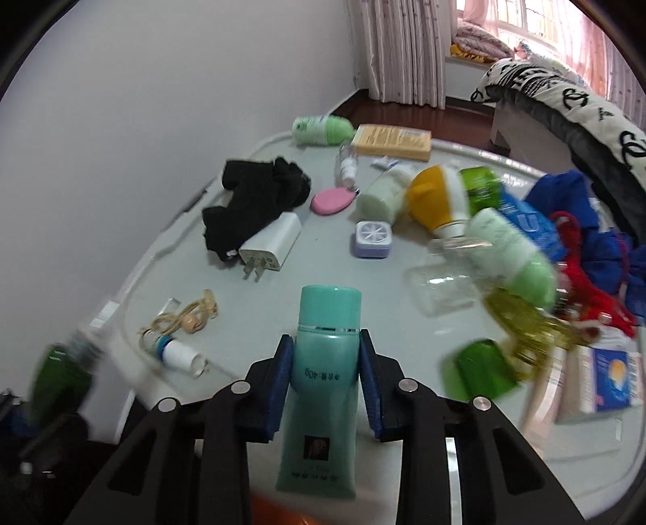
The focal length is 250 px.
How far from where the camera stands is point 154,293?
0.22m

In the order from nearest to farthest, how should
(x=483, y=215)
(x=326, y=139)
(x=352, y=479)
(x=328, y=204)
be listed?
(x=352, y=479)
(x=483, y=215)
(x=328, y=204)
(x=326, y=139)

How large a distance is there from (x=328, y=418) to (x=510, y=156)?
1.53 metres

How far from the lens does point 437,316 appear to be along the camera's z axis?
0.17 meters

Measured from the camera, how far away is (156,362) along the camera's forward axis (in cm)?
17.6

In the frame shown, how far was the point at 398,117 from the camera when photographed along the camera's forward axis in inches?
51.98

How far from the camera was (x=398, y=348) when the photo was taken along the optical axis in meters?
0.16

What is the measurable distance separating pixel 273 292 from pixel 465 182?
7.54 inches

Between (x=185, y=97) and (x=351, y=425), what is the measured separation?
0.69m

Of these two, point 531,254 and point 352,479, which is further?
point 531,254

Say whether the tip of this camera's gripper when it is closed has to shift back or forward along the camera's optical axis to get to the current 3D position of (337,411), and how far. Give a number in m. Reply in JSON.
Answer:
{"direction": "back", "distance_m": 0.030}

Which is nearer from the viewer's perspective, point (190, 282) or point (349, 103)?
point (190, 282)

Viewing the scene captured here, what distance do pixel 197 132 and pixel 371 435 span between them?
0.69 m

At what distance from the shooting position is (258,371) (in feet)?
0.29

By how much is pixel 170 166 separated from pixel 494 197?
0.61m

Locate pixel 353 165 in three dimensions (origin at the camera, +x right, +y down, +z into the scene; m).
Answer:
(0.032, -0.132, 0.264)

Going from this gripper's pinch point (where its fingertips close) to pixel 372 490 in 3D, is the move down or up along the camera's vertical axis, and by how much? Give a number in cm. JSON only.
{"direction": "down", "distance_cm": 9.0}

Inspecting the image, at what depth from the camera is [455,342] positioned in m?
0.16

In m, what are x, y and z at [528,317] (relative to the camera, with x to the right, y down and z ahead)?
(0.148, 0.027, 0.135)

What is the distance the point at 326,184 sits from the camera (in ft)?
0.94

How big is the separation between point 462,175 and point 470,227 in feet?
0.17

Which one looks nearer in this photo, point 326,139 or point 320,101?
point 326,139

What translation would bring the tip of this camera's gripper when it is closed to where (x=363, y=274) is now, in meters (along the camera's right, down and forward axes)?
(0.031, -0.041, 0.074)

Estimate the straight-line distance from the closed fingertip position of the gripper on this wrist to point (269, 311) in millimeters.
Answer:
80

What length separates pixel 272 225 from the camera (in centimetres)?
21.9

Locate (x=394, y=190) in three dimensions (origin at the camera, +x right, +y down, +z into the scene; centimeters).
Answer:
(6.3, -8.3, 21.3)

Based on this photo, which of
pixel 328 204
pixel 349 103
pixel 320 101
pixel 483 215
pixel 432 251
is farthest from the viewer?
pixel 349 103
